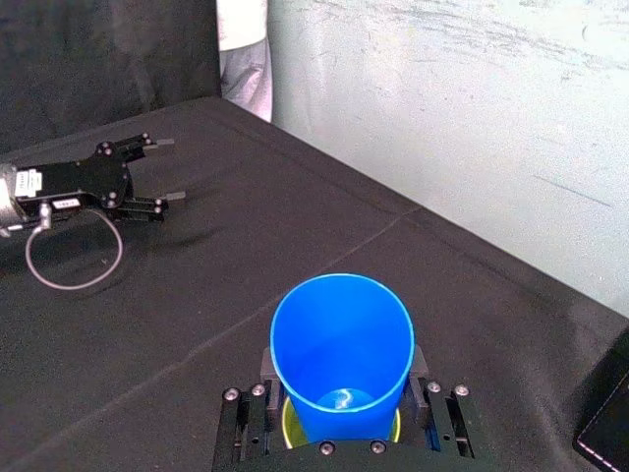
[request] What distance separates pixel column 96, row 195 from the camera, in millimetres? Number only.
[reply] 368
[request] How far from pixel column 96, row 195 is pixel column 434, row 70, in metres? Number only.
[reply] 0.604
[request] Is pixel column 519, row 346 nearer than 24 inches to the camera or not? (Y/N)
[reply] Y.
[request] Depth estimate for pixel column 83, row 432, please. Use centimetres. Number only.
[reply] 30.1
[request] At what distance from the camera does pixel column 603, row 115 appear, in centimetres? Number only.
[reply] 52.5
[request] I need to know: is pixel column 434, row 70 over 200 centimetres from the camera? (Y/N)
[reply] N.
